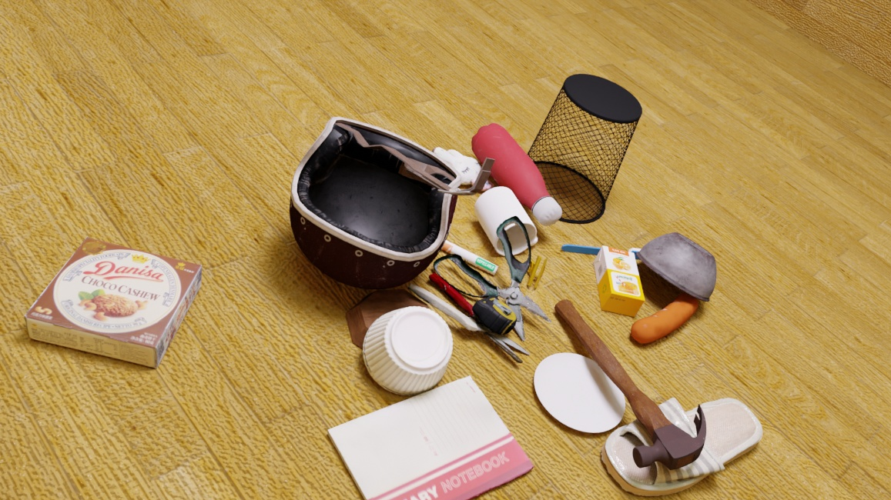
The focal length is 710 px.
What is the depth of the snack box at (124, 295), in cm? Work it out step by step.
Opposite edges: (47, 286), (183, 319)
Physical span across the line of sight ≈ 16.9 cm
Apparent span = √((183 − 47)² + (319 − 286)²) = 140 px
Distance from the camera = focal length × physical span / apparent span = 710 × 16.9 / 140 = 85.7 cm
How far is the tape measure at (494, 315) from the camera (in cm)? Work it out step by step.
Opposite edges: (474, 303), (514, 327)
Physical span across the line of sight ≈ 6.6 cm
Apparent span = √((514 − 474)² + (327 − 303)²) = 47 px
Distance from the camera = focal length × physical span / apparent span = 710 × 6.6 / 47 = 99.7 cm
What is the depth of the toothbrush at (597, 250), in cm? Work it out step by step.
Opposite edges: (561, 247), (638, 253)
Physical span across the line of sight ≈ 13.6 cm
Apparent span = √((638 − 561)² + (253 − 247)²) = 77 px
Distance from the camera = focal length × physical span / apparent span = 710 × 13.6 / 77 = 125.4 cm
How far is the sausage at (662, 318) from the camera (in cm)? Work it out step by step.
Opposite edges: (632, 339), (698, 300)
Physical span across the line of sight ≈ 12.4 cm
Apparent span = √((698 − 632)² + (339 − 300)²) = 77 px
Distance from the camera = focal length × physical span / apparent span = 710 × 12.4 / 77 = 114.3 cm
